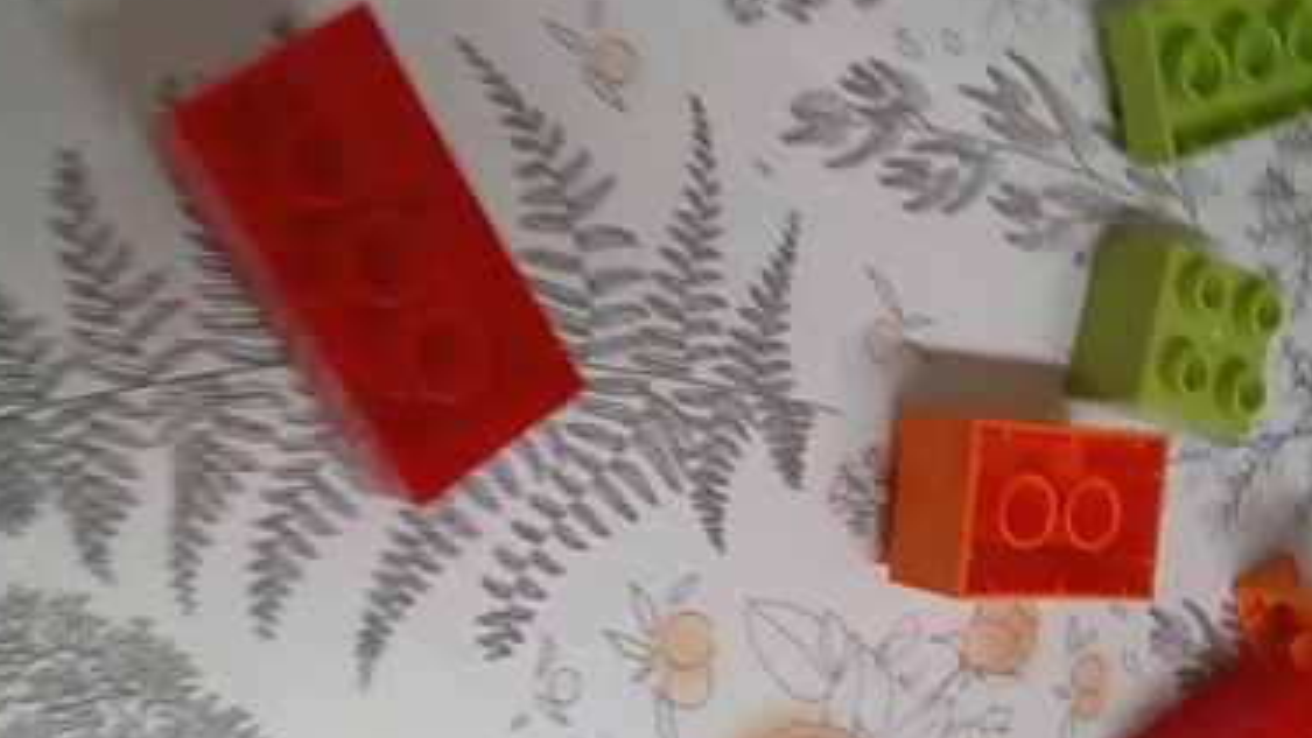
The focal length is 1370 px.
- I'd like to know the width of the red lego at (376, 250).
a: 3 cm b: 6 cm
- a
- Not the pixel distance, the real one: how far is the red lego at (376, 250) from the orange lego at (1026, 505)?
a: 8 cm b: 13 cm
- b
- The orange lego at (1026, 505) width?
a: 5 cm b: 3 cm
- b
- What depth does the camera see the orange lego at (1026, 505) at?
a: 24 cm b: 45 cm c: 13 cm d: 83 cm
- a
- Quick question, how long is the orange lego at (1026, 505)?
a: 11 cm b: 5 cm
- b
